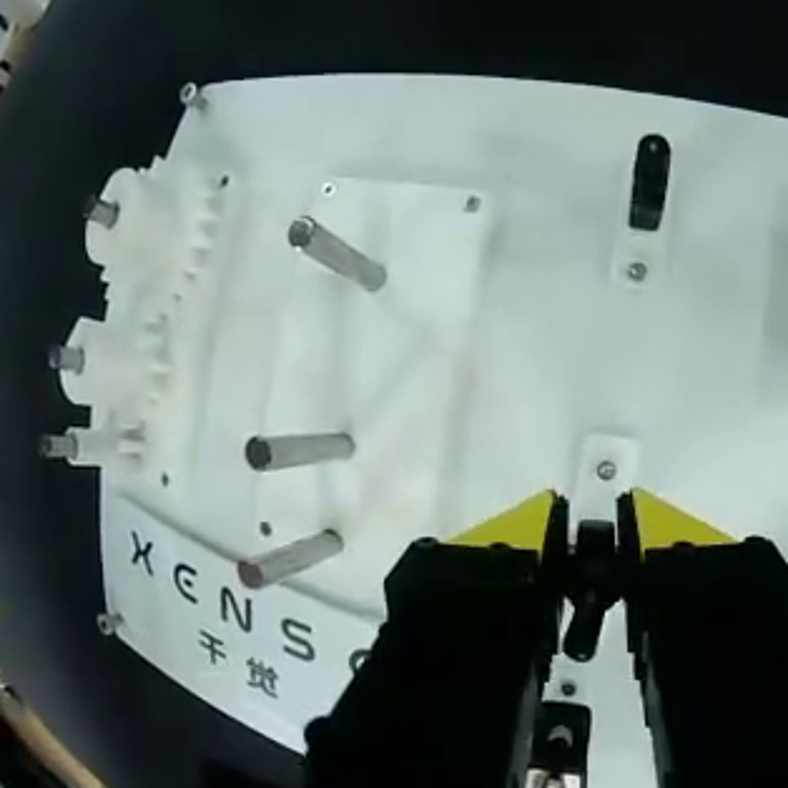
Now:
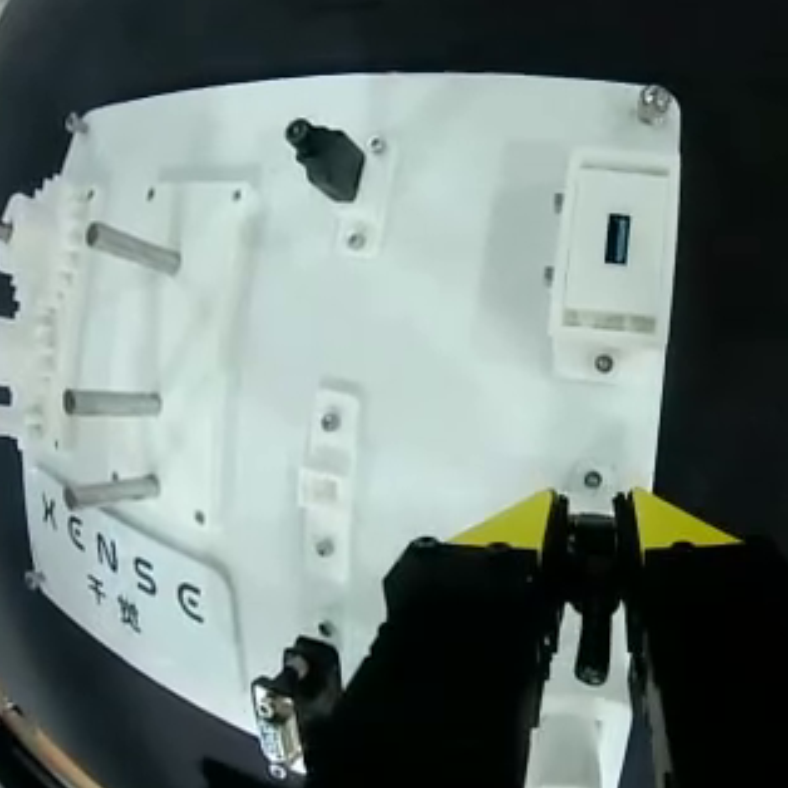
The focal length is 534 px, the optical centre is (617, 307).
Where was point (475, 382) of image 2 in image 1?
[764, 421]
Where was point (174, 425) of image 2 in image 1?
[373, 472]
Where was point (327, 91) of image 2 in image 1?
[569, 101]
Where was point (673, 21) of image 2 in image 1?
out of view
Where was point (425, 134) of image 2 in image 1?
[699, 166]
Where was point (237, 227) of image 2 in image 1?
[474, 242]
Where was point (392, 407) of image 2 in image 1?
[675, 447]
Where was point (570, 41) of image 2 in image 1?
out of view
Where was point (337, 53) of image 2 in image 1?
[562, 63]
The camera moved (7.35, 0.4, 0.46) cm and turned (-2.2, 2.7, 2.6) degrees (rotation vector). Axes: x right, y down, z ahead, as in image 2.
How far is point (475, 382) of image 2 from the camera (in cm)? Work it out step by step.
Match in image 1: (764, 421)
Lens distortion: small
Without the rotation = (764, 421) rotated by (2.2, -2.7, -2.6) degrees = (741, 392)
Shift in x = 741 − 475 = 266 px
Pixels from centre = 741 − 617 = 124 px
Depth = (focal length × move right − pixels from centre × move ahead) / shift = (534 × 7.35 − 124 × 0.46) / 266 = (3924.9 − 57.04) / 266 = 3867.86 / 266 = 14.5 cm
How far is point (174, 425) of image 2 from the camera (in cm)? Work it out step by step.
Match in image 1: (373, 472)
Lens distortion: too large to triangulate
Depth ≈ 13.0 cm
